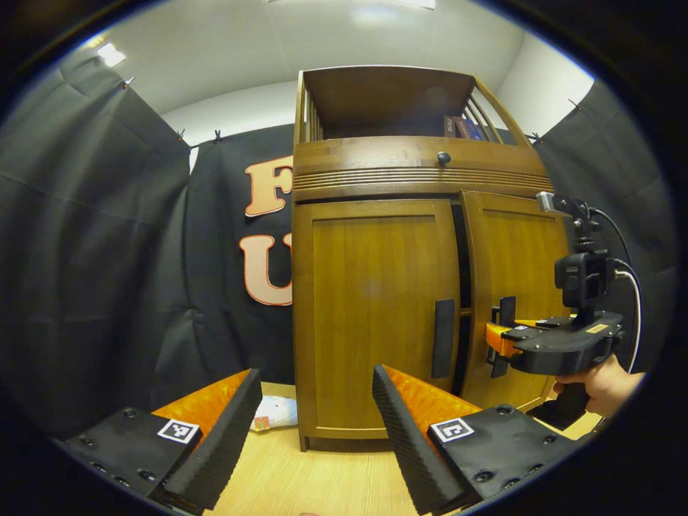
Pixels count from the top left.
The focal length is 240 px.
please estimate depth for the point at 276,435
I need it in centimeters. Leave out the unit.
42.0
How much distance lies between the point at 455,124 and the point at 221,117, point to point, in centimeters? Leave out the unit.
133.0
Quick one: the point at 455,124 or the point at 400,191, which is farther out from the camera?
point at 455,124
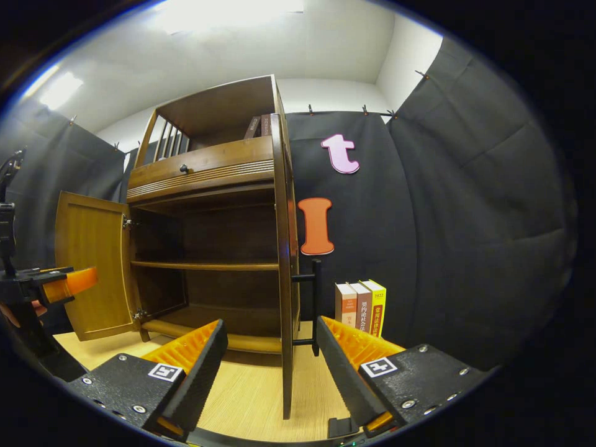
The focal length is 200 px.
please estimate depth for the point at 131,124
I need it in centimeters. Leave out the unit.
143.8
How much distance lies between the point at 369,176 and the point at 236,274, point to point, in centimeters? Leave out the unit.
89.0
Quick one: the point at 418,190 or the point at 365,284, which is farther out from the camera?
point at 418,190
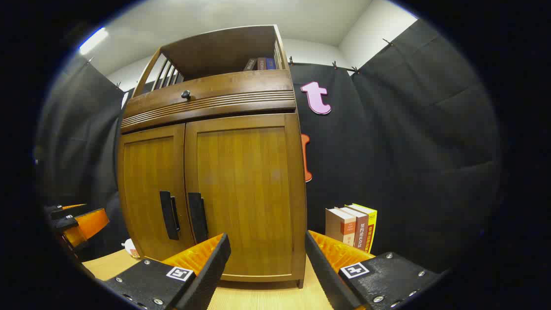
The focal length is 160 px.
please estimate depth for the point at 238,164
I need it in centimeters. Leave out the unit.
34.9
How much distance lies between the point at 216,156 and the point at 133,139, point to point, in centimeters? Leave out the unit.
30.7
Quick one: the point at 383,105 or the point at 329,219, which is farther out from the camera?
point at 383,105
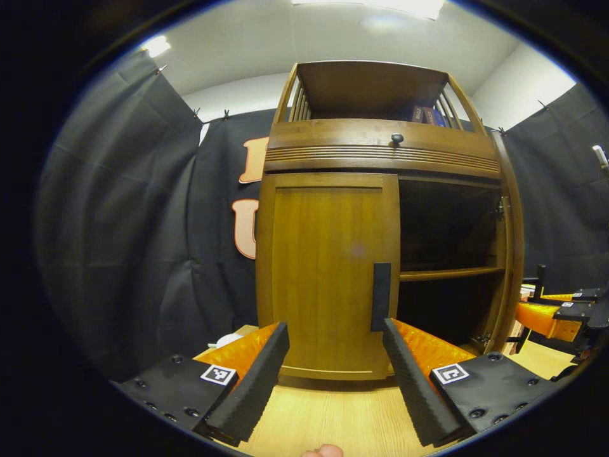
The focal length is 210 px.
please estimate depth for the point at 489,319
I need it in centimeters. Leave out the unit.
28.9
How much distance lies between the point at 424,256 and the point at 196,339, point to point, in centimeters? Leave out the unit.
117.0
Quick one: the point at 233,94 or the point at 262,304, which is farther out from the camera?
point at 233,94
